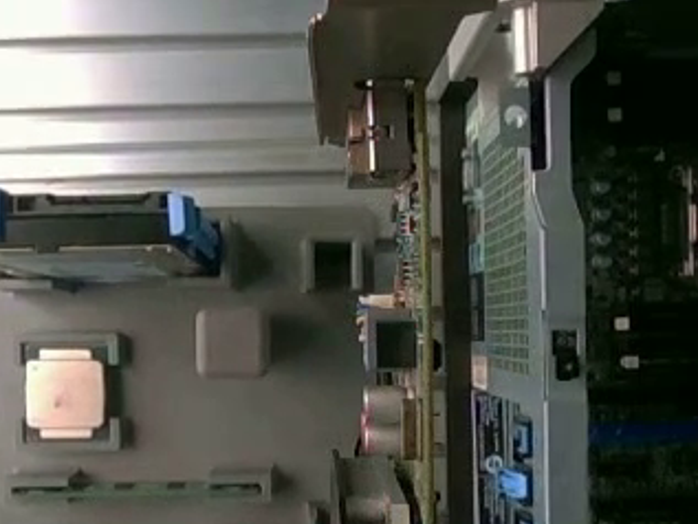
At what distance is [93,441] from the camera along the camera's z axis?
47.5 cm

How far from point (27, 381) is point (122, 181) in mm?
126

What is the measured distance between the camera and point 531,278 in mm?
357

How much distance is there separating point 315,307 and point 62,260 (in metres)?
0.164

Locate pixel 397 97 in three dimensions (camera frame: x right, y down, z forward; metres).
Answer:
(0.008, -0.027, 0.151)

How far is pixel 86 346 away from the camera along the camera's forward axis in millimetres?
480

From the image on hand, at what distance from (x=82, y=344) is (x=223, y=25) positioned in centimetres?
20.0

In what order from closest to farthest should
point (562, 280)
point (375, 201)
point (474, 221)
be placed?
1. point (562, 280)
2. point (474, 221)
3. point (375, 201)

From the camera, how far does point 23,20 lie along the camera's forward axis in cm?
51.5

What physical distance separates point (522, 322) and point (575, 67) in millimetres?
107

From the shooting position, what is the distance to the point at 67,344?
0.480 meters

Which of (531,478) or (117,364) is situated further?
(117,364)

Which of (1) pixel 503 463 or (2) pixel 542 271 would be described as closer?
(2) pixel 542 271

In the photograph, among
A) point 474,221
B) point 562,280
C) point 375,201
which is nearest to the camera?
point 562,280

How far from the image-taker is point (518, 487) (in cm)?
36.1

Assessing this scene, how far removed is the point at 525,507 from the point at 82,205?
0.222 m

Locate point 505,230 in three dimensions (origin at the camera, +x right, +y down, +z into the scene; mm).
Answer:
(72, -14, 404)

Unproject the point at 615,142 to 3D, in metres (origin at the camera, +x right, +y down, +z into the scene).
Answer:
(0.149, -0.066, 0.496)

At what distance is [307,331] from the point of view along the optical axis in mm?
498

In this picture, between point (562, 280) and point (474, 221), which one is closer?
point (562, 280)

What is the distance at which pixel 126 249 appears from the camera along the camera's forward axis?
1.151ft

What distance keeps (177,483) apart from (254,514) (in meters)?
0.048

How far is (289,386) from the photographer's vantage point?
49.5 cm
